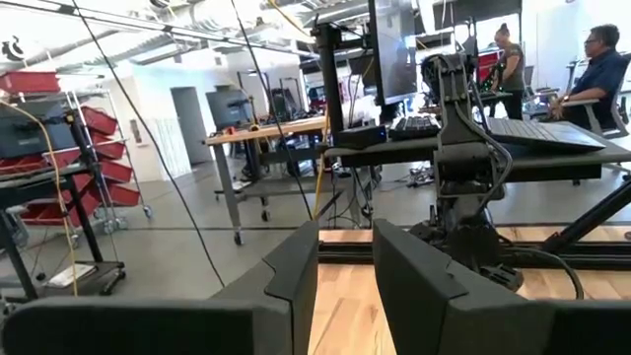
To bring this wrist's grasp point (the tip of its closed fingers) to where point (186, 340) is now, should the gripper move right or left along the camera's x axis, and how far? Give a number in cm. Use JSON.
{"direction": "left", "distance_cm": 2.4}

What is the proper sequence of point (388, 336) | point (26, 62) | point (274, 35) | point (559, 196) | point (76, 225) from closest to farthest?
1. point (388, 336)
2. point (559, 196)
3. point (76, 225)
4. point (26, 62)
5. point (274, 35)

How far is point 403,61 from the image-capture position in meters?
1.044

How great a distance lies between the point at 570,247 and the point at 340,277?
1.497 ft

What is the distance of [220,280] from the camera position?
7.700ft

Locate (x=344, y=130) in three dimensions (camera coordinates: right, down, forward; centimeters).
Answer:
(8.8, -16.6, 106.1)

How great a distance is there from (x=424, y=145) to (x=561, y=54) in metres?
4.411

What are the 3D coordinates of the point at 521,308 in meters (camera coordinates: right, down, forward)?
(0.026, 0.016, 0.040)

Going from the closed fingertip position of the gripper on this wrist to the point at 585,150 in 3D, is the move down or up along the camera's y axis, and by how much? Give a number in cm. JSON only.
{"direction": "up", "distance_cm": 9.8}

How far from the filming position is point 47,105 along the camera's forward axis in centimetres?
228.0

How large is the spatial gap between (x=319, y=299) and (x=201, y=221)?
3.316 m

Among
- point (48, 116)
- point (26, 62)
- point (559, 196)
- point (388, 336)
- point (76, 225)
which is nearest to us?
point (388, 336)

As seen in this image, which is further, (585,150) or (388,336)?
(585,150)

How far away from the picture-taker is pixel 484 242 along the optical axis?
379mm

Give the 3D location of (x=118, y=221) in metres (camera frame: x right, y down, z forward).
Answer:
(-2.425, 0.495, 3.855)

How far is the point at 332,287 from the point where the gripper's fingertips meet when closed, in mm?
575

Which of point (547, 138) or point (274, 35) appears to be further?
point (274, 35)

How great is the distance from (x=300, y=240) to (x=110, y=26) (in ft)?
17.535

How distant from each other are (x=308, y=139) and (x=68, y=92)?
2.738 m

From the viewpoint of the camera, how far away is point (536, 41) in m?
4.113

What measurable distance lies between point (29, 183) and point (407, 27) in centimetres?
272.7

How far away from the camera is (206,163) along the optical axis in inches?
232.63

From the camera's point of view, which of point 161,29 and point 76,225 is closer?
point 76,225

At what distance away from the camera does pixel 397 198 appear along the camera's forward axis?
3.448 m

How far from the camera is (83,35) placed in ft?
13.780

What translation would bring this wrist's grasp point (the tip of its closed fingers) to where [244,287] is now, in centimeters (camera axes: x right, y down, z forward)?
(-2.4, 0.2, -4.8)

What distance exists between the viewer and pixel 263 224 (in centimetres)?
332.5
